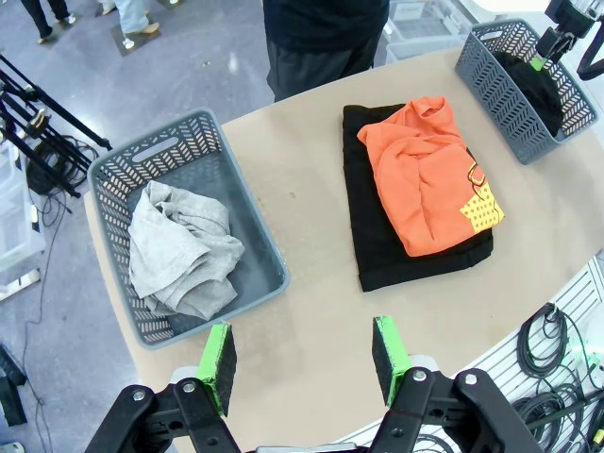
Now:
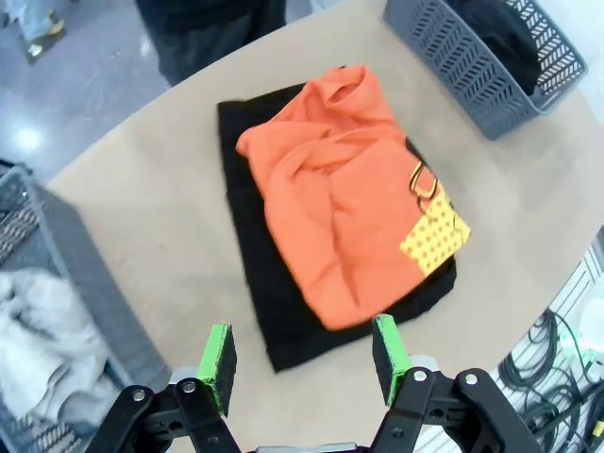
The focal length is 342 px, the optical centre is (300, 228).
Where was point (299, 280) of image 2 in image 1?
[396, 219]
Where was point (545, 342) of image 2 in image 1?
[557, 340]
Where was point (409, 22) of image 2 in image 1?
[473, 74]
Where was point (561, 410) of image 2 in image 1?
[567, 405]
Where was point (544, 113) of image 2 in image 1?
[560, 143]
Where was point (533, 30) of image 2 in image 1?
[561, 88]
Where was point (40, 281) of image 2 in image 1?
[194, 196]
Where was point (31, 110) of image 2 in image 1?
[119, 96]
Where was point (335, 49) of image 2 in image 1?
[421, 86]
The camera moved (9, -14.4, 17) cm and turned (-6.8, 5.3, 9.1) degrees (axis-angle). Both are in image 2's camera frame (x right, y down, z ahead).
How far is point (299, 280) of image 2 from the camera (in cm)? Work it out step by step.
Same point in image 1: (396, 219)
Lens distortion: small
With the camera's turn undone = (396, 219) rotated by (6.8, -5.3, -9.1) degrees = (358, 166)
Shift in y = 166 - 280 = -114 px
Pixels from centre = 166 - 228 = -62 px
Depth = (focal length * move down - pixels from centre * move ahead) / shift = (342 * (-14.4) - (-62) * 17) / (-114) = (-4924.8 - (-1054)) / (-114) = -3870.8 / (-114) = 34.0 cm
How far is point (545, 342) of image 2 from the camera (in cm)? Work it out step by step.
Same point in image 1: (557, 340)
Lens distortion: too large to triangulate
Depth ~ 56.4 cm
